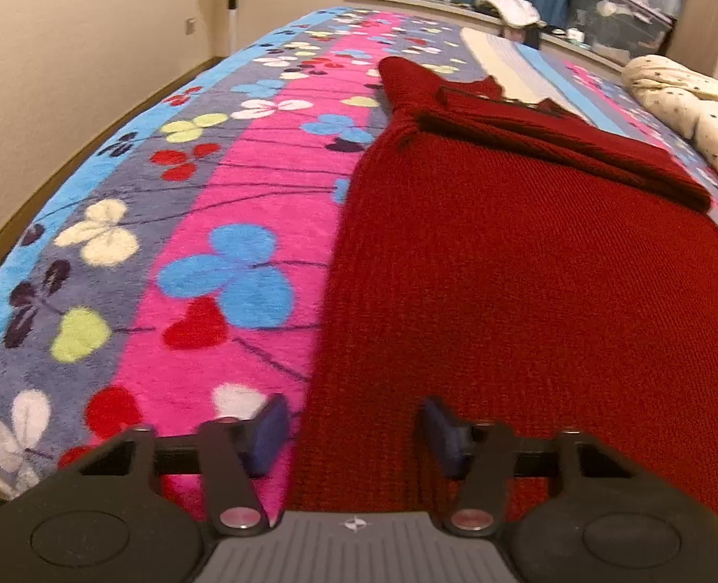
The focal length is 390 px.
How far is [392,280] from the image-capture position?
20.9 centimetres

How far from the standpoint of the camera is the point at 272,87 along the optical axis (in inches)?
17.00

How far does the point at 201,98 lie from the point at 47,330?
0.337 metres

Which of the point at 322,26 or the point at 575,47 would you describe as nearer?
the point at 322,26

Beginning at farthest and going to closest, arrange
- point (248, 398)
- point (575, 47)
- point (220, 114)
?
point (575, 47) → point (220, 114) → point (248, 398)

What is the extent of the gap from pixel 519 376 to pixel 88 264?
248mm

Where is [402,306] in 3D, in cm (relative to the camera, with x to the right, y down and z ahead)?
(2.2, 0.8, 19.7)

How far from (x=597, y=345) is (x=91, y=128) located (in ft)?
5.295

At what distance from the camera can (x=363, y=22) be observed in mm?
982

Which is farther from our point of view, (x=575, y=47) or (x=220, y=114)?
(x=575, y=47)

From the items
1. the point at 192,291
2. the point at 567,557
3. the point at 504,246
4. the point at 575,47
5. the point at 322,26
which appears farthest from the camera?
the point at 575,47

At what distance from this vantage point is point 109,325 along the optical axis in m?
0.171

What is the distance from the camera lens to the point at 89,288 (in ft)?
0.604

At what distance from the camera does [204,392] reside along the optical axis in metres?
0.157

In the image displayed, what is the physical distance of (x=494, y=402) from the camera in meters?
0.165

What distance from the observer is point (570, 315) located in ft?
0.692

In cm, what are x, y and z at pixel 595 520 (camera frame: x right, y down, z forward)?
(4.1, 3.9, 5.0)

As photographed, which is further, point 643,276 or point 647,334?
point 643,276

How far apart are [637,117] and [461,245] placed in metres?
1.131

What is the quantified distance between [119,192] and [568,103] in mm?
809

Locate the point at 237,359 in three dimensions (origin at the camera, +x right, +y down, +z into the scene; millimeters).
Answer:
(-55, 30, 170)

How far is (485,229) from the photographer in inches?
10.05

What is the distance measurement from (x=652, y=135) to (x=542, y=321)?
3.085ft
